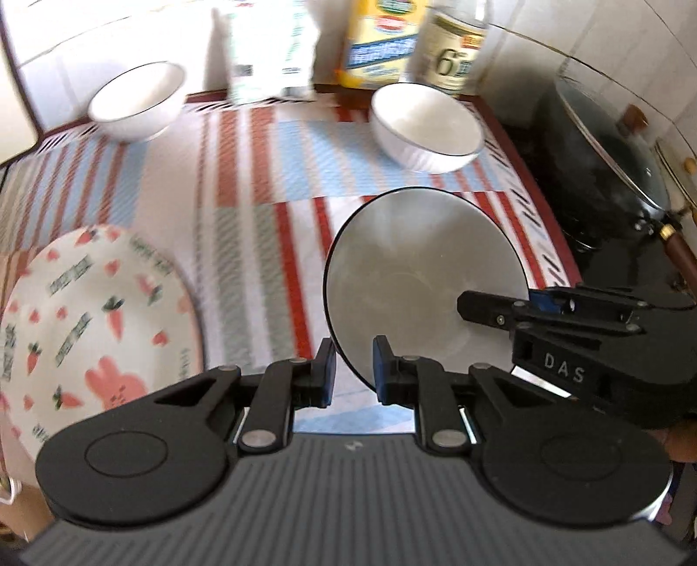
(1) Measured from the camera, is the point at x=344, y=262 farther than the point at x=265, y=22? (Y/N)
Solution: N
(2) What distance is the point at x=242, y=141 from the camera at? Tell me briefly.
Solution: 31.5 cm, roughly.
(3) camera distance: the point at x=300, y=473 less than the point at x=180, y=234? (Y/N)
Solution: Y
(4) Estimate the camera's range to the point at x=85, y=331. Tell me briefly.
Solution: 18.5 cm, roughly.
